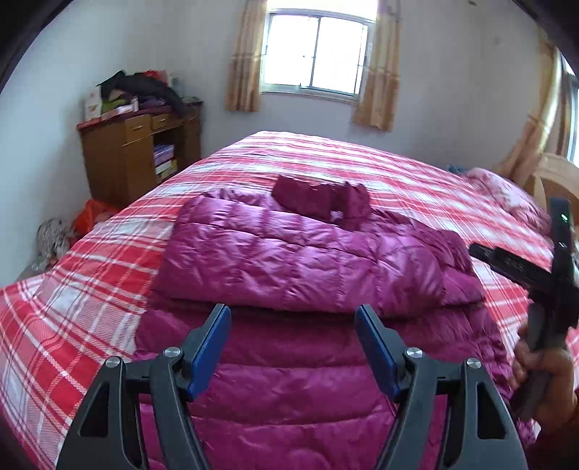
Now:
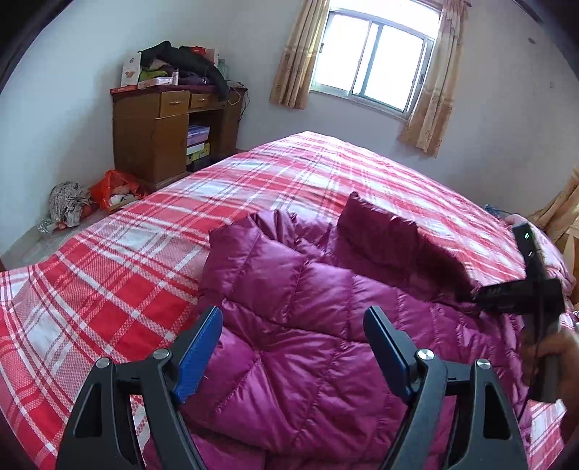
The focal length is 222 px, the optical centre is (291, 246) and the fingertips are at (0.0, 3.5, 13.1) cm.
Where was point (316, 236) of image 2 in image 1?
[250, 201]
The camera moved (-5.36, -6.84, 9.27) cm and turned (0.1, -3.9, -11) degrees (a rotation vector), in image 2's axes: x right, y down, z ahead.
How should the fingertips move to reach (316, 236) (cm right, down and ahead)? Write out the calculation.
In image 1: (250, 201)
Lens distortion: small
Without the rotation = (250, 201) rotated by (-0.1, 3.9, 11) degrees = (275, 196)
Shift in x = 275 - 316 = -41 px
Pixels from centre = 275 - 291 = -16 px
Depth = (focal length × move right - pixels from centre × move ahead) / shift = (222 × (-5.36) - (-16) × 9.27) / (-41) = (-1189.92 - (-148.32)) / (-41) = -1041.6 / (-41) = 25.4 cm
Right of the camera = (x - centre x) × depth / focal length = (316 - 291) × 25.4 / 222 = 2.9 cm
Down from the camera = (y - centre y) × depth / focal length = (236 - 246) × 25.4 / 222 = -1.1 cm
Offset = (right, down, depth) - fingertips = (2.9, -1.1, 25.4) - (0.0, 3.5, 13.1) = (2.9, -4.6, 12.3) cm
Between the fingers? no
